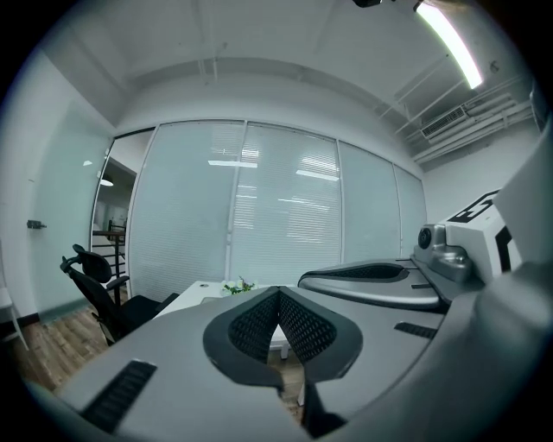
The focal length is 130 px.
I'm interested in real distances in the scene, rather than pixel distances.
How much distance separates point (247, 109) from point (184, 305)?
193.1cm

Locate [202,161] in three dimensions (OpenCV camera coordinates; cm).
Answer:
(-72.4, -59.0, 111.0)

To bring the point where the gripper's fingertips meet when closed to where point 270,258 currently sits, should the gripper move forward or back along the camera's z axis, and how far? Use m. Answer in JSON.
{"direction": "forward", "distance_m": 1.036}

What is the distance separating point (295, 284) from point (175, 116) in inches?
91.23

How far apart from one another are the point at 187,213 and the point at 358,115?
9.071 ft

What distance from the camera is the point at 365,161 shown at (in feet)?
4.783

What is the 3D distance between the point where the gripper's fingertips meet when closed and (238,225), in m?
1.075

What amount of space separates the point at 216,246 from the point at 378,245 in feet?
5.850

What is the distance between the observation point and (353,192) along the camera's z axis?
1.356 meters

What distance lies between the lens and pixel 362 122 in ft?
5.142

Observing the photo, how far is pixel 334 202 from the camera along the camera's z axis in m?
1.300

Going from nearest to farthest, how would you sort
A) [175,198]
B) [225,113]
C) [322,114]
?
[175,198], [225,113], [322,114]

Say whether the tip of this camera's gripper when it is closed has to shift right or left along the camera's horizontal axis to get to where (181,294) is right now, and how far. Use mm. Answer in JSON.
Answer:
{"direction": "left", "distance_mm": 600}

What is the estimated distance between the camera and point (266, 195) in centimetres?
119.5

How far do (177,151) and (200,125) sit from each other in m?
0.394

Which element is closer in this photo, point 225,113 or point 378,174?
point 225,113

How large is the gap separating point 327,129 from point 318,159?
1.748ft

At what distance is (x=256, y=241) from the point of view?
1142 millimetres

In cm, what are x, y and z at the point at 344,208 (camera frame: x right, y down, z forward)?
(72.1, -14.5, 130.1)

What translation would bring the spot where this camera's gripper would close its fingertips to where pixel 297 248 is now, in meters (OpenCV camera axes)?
(0.186, 0.191, 1.083)

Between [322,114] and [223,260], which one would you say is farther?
[322,114]

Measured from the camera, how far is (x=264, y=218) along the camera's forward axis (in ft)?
3.846

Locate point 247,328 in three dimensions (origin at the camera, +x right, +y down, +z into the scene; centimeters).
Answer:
(-1.9, 7.1, 7.1)

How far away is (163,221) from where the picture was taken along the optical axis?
0.993 metres

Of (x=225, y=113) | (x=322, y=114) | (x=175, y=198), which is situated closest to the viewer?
(x=175, y=198)

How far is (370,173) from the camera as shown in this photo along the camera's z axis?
144.4 cm

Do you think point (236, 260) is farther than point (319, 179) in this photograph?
No
